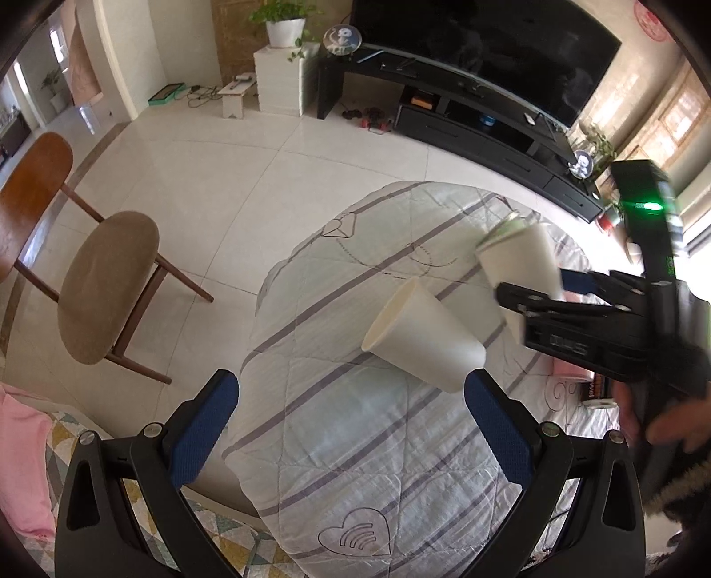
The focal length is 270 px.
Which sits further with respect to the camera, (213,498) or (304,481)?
(213,498)

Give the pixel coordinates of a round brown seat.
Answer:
[106,285]

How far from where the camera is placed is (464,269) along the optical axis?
28.4 centimetres

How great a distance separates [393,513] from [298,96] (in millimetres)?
1772

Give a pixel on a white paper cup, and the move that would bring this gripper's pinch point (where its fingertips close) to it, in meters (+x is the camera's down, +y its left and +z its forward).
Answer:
[520, 262], offset (-0.057, -0.126, 0.043)

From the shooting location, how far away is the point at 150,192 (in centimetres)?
113.3

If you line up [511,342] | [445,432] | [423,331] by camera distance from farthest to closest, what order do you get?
[511,342]
[445,432]
[423,331]

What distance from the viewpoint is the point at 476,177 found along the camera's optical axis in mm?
1371

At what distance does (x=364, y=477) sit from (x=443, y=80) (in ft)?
5.551

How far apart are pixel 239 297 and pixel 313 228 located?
0.413 m

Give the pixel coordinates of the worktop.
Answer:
(355, 467)

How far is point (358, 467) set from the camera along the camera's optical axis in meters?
0.200

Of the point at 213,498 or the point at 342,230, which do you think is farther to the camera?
the point at 213,498

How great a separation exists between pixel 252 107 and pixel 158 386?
1.707 metres

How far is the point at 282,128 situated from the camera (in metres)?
1.361

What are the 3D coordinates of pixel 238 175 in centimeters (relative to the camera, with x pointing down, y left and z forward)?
(-58.1, 54.9, 119.9)

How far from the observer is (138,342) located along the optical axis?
0.862m

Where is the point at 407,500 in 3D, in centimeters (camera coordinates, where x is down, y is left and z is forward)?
(18.8, -5.3, 19.1)

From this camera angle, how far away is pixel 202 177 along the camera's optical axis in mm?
1184

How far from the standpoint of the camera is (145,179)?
1165mm
